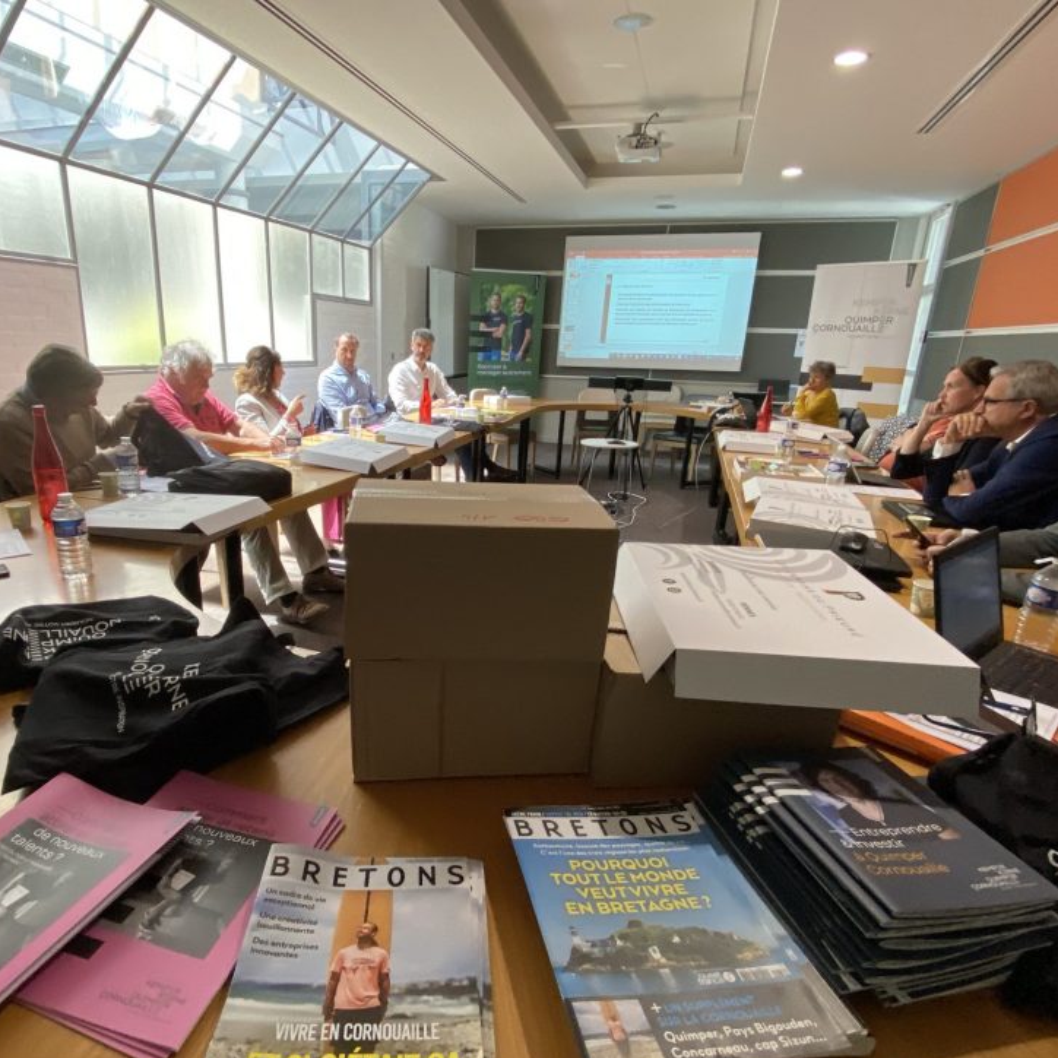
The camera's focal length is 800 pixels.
camera-to-laptop computer distance	100.2 cm
the white cardboard box at 782,630 distance to camera	69.1 cm
